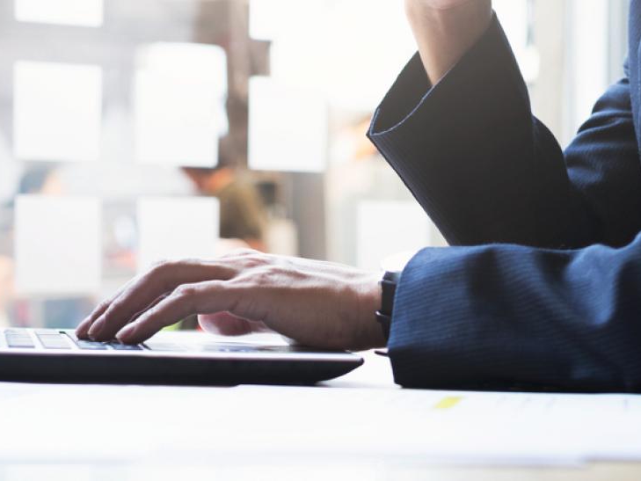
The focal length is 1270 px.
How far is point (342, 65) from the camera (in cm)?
83.5
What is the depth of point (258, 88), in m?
0.813
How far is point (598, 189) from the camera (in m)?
0.397
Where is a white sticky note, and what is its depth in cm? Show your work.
Position in the image: (180, 104)
Opposite edges: (176, 164), (183, 43)
Apparent size = sqrt((183 - 176)**2 + (164 - 43)**2) = 121 px
True size ~ 7.6 cm
Depth = focal length * true size / apparent size = 1270 * 7.6 / 121 = 79.8 cm
